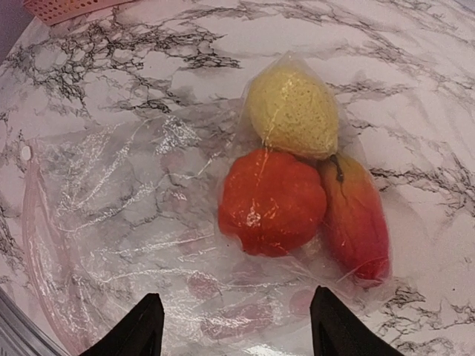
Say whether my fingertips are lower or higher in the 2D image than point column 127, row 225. The fingertips are lower in the 2D image.
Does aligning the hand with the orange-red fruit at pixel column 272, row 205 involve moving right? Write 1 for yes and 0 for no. 1
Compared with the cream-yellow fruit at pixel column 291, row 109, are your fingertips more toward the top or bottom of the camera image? The fingertips are nearer the bottom of the camera image than the cream-yellow fruit at pixel column 291, row 109.
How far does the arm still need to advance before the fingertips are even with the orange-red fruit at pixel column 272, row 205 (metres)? The orange-red fruit at pixel column 272, row 205: 0.075 m.
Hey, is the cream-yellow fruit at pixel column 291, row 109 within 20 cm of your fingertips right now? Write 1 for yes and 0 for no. 1
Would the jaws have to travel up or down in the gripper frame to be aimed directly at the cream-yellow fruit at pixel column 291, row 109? Shift up.
